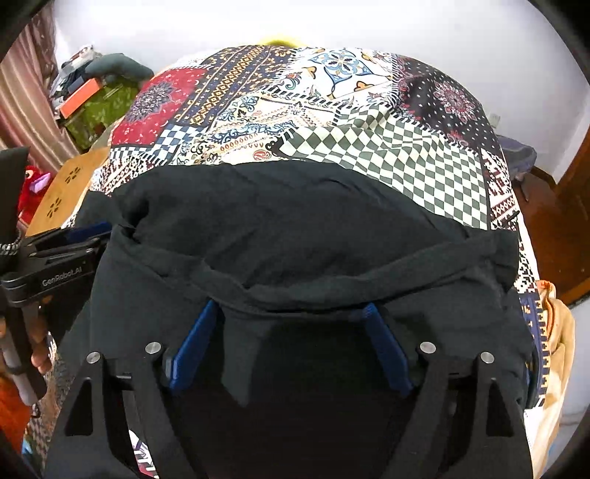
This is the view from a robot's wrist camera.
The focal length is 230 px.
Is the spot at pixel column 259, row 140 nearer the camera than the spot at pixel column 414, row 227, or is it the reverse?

The spot at pixel column 414, row 227

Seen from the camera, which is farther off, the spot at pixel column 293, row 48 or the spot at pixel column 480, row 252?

The spot at pixel column 293, row 48

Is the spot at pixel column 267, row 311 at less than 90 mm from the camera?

No

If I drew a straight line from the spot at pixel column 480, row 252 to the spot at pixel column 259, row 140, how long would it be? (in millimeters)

216 mm

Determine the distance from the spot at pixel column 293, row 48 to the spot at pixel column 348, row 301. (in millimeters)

506 mm

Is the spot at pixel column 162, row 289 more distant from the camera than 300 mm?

No

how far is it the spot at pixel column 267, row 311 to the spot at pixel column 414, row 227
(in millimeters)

110 mm

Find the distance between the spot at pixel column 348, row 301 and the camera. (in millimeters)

115 mm

